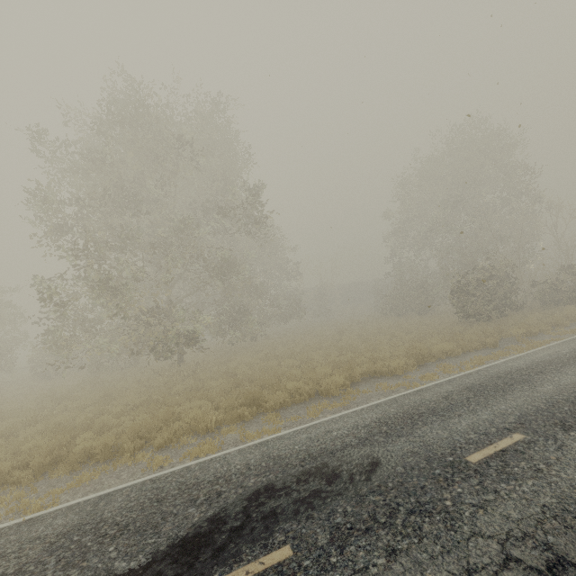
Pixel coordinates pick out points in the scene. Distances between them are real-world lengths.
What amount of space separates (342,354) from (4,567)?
45.0ft

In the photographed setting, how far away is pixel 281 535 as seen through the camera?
4.13 metres

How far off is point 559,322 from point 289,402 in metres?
16.2

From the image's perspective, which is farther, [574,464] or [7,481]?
[7,481]

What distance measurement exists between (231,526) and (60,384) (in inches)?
791

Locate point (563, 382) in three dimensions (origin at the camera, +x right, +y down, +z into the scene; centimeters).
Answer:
(756, 260, 789)

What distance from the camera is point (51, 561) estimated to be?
14.2 ft

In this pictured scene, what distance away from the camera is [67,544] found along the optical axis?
4.62 metres

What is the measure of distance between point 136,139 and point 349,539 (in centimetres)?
1826

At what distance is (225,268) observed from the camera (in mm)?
20078

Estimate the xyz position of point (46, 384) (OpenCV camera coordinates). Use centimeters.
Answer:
(-1763, 706, 2102)

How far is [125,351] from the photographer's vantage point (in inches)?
912

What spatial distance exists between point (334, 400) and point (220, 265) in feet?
38.0

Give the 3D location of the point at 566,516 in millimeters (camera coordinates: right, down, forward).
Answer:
(3646, 2986, 3770)

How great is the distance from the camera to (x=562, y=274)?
22.1 meters

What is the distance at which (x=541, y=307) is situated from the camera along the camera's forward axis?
22.3 m

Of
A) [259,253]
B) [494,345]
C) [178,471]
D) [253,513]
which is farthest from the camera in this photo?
[259,253]

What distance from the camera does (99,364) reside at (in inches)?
869

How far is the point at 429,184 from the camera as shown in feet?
103

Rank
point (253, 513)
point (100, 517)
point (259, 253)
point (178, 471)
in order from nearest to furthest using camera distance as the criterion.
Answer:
point (253, 513)
point (100, 517)
point (178, 471)
point (259, 253)

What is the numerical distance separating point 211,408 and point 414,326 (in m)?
17.7

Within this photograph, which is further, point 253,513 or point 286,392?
point 286,392

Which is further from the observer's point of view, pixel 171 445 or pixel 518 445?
pixel 171 445
